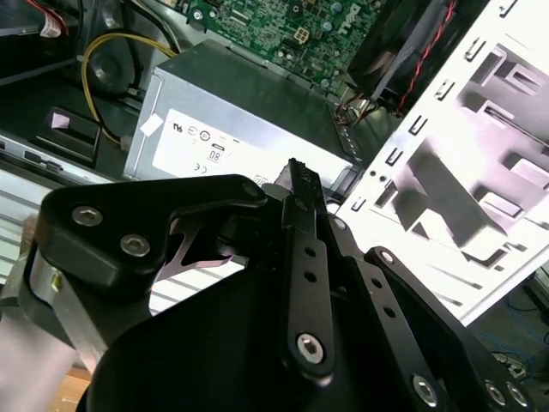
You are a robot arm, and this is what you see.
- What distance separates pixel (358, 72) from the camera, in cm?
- 25.0 centimetres
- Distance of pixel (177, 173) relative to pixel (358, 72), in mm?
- 150 millimetres
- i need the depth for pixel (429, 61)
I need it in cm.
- 17.9 centimetres
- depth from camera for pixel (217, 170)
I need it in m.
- 0.224 metres
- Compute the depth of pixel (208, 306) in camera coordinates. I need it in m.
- 0.072 metres
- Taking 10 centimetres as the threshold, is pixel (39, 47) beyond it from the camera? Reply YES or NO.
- YES
